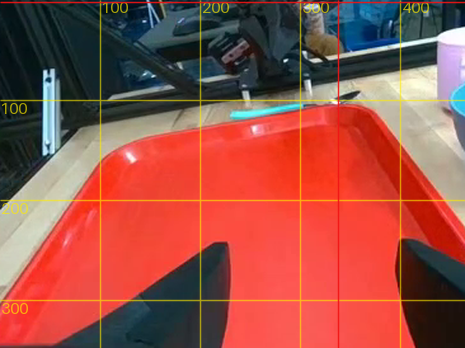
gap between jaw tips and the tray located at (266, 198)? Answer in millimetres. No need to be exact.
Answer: ~294 mm.
